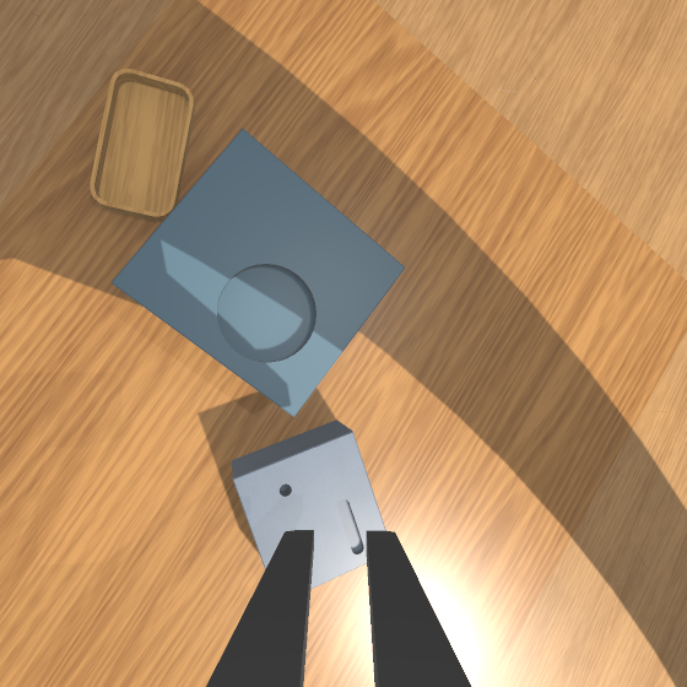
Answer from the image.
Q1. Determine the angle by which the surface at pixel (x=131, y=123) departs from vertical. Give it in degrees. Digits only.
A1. 90

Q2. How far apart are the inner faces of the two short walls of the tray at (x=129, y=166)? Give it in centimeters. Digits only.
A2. 6.1

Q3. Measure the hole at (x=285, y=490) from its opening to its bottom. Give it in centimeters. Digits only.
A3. 0.9

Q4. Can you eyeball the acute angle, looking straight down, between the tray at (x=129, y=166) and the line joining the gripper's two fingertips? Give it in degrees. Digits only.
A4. 80

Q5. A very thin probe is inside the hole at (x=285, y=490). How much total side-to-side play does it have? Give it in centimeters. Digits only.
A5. 0.6

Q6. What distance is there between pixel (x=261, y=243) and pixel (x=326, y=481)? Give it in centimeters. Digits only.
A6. 10.9

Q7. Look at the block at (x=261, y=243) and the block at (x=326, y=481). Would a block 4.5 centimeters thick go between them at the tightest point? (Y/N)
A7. N

